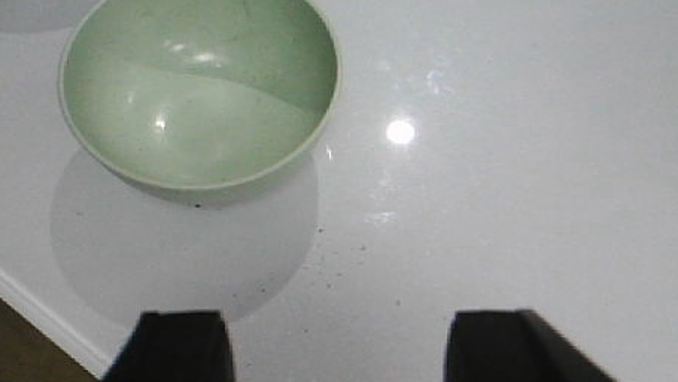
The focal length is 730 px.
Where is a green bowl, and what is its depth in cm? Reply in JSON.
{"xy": [198, 81], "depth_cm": 40.5}
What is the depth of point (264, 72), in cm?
40.5
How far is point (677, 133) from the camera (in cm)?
41.1
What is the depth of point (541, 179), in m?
0.394
